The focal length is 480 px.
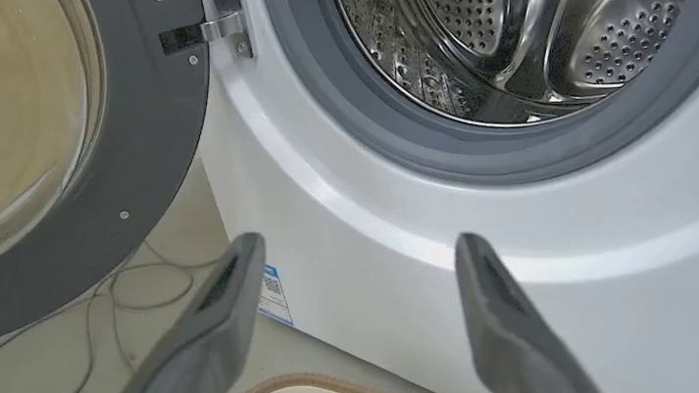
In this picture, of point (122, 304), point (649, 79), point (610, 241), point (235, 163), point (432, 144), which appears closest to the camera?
point (649, 79)

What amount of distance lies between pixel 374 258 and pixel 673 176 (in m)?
0.263

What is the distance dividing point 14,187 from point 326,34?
28.9cm

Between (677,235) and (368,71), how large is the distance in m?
0.287

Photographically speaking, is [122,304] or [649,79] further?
[122,304]

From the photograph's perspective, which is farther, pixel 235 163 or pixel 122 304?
pixel 122 304

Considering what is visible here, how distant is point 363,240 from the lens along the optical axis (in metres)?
0.475

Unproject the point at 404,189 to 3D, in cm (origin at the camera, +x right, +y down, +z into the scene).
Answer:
(5.0, -0.6, 43.4)

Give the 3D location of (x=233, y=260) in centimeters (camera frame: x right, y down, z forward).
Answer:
(-2.4, 1.3, 10.1)

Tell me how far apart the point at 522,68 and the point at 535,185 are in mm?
395

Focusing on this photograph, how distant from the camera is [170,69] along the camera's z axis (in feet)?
1.356

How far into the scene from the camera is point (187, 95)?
0.430 m

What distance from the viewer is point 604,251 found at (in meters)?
0.347

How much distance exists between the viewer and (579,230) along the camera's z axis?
0.353 m

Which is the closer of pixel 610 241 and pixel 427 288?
pixel 610 241

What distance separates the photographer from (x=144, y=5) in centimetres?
38.6

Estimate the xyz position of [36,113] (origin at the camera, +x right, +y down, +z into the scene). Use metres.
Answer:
(-0.237, -0.063, 0.366)

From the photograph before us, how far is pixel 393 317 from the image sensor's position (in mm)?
512

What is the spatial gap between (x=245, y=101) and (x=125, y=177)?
134mm

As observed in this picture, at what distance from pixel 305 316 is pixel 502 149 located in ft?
1.192

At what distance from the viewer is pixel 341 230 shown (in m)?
0.486

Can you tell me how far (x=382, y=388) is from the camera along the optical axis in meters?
0.586

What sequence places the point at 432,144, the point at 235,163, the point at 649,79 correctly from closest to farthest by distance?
the point at 649,79 → the point at 432,144 → the point at 235,163
